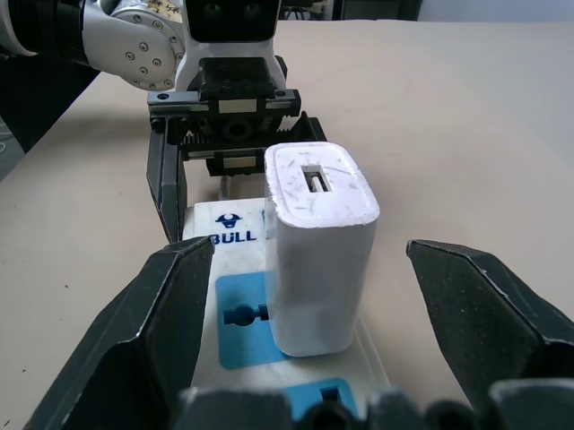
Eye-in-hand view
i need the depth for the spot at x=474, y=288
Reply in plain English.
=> Seen from the camera, the spot at x=474, y=288 lies at a depth of 2.9 inches.
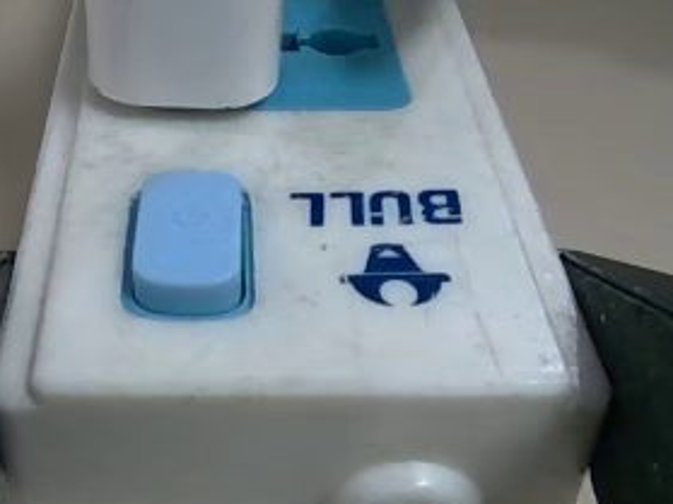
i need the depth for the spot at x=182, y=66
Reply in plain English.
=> Seen from the camera, the spot at x=182, y=66 lies at a depth of 4.4 inches.
